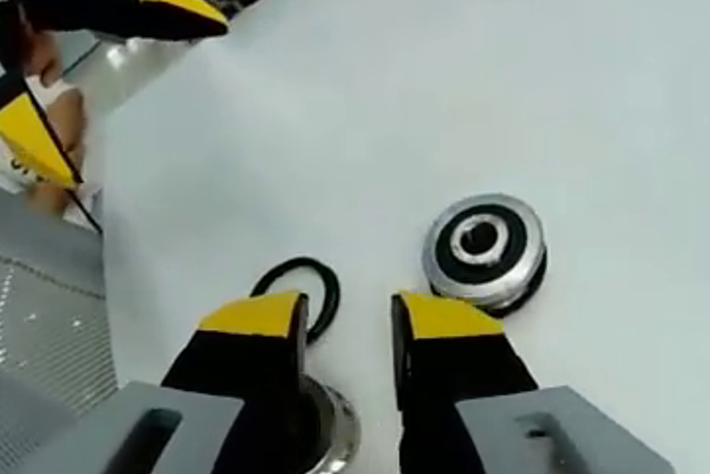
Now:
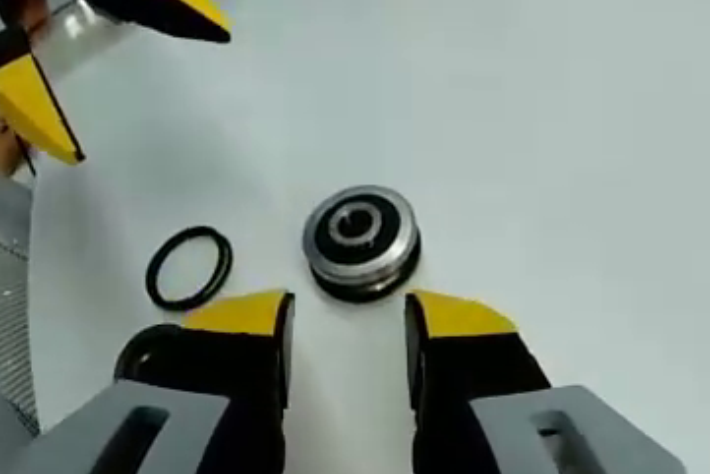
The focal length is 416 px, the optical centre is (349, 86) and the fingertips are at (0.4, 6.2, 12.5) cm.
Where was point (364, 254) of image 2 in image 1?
[492, 271]
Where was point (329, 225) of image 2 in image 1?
[450, 242]
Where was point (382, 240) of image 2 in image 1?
[510, 255]
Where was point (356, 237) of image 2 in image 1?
[482, 253]
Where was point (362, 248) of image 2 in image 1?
[490, 265]
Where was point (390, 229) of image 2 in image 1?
[517, 241]
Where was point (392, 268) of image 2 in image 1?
[522, 283]
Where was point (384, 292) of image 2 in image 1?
[511, 308]
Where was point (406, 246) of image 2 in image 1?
[535, 259]
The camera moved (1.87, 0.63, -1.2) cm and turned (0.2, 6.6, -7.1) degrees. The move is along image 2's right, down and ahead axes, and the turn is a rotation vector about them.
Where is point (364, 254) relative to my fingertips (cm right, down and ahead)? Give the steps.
Match in image 1: (492, 271)
Lens distortion: too large to triangulate
Depth ≈ 13.1 cm
Right of the camera ≈ 0.5 cm
Down from the camera ≈ 5.6 cm
From the fingertips = (right, down, depth) - fingertips = (0.5, 5.6, 13.1) - (0.4, 6.2, 12.5) = (0.1, -0.6, 0.6) cm
Would the fingertips close on that exact spot? maybe
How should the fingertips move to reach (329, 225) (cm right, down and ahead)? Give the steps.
Match in image 1: (450, 242)
Lens distortion: too large to triangulate
Depth ≈ 14.4 cm
Right of the camera ≈ -0.7 cm
Down from the camera ≈ 5.0 cm
From the fingertips = (right, down, depth) - fingertips = (-0.7, 5.0, 14.4) - (0.4, 6.2, 12.5) = (-1.1, -1.2, 1.9) cm
Would the fingertips close on that exact spot? no
